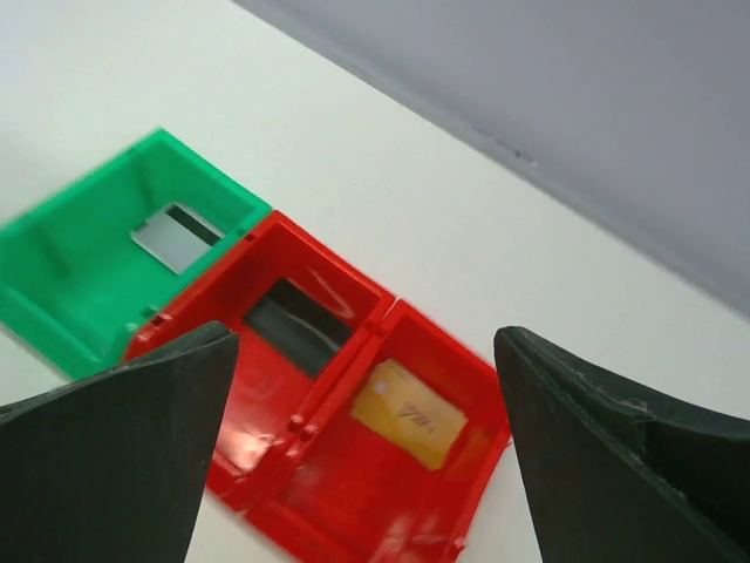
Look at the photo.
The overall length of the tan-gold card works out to 3 in.
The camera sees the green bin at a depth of 15 in.
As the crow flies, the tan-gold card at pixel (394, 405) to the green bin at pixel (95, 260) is 11 in.
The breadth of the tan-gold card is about 2 in.
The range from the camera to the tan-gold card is 15 in.
